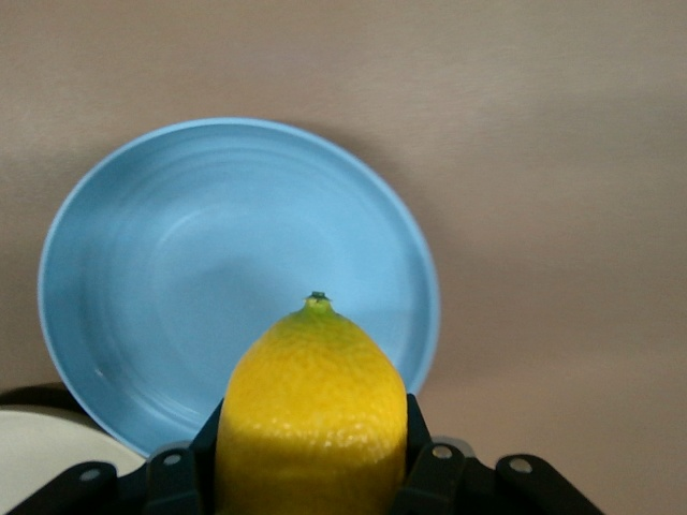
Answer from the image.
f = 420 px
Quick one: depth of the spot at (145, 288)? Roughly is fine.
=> about 22 cm
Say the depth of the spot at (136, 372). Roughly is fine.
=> about 23 cm
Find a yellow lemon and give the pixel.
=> (311, 412)
